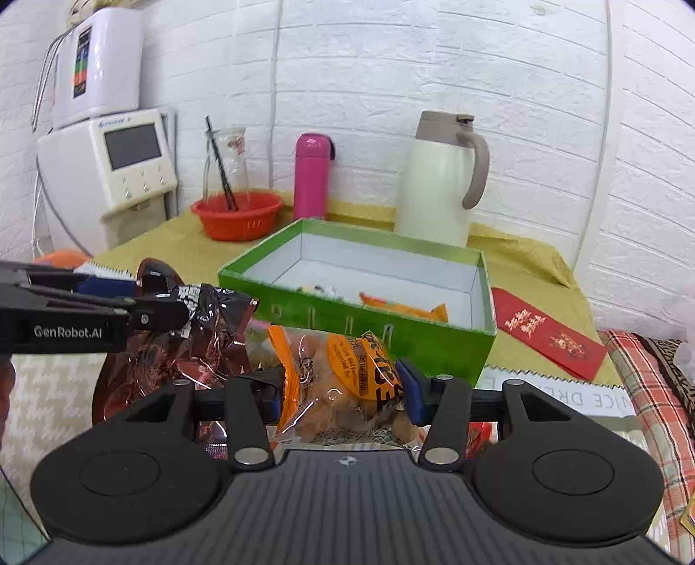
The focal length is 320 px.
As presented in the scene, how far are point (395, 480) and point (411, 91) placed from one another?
2.025 feet

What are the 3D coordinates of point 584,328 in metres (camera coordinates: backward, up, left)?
(-0.390, -0.070, -0.352)

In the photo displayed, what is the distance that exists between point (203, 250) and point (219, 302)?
1.244 ft

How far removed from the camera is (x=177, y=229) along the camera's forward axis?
0.617 meters

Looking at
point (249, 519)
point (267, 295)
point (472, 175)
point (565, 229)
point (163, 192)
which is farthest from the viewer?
point (163, 192)

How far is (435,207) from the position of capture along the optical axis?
1.580 feet

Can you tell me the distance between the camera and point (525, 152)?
502mm

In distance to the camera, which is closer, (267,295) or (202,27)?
(267,295)

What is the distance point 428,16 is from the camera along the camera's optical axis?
437 millimetres

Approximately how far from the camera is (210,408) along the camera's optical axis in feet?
0.266

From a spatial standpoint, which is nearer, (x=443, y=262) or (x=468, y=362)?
(x=468, y=362)

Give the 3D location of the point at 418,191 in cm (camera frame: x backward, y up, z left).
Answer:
(-49.0, 14.2, -10.8)

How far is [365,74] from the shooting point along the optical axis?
0.525 metres

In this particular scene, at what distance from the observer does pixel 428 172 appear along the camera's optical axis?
18.51 inches

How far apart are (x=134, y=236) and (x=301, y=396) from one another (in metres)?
0.801

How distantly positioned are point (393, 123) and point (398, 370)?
21.83 inches

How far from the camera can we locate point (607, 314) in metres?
0.567

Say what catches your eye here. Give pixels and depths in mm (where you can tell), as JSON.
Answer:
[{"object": "orange label", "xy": [348, 383], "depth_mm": 105}, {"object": "green box", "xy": [391, 326], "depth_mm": 280}, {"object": "orange packet", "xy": [408, 307]}, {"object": "white appliance", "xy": [126, 161], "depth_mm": 567}]
